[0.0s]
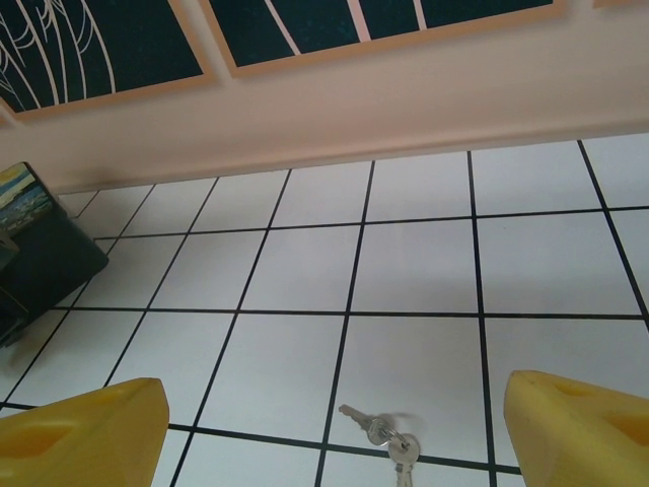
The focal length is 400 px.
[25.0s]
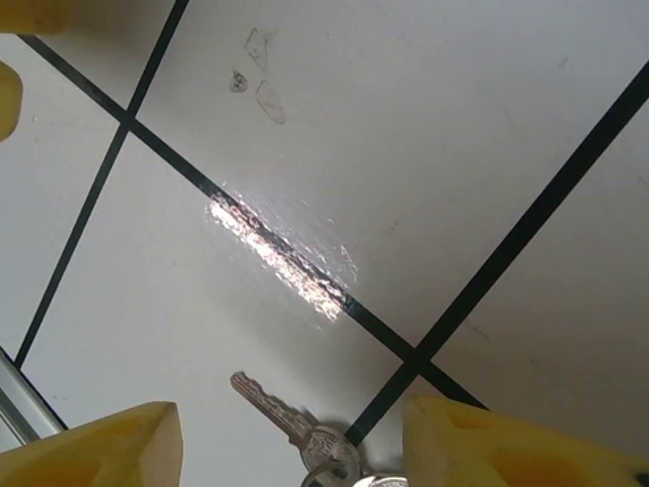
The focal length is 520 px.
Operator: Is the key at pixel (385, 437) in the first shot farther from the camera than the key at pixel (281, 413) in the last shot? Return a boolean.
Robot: true
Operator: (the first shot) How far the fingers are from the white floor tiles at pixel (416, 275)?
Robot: 245 millimetres
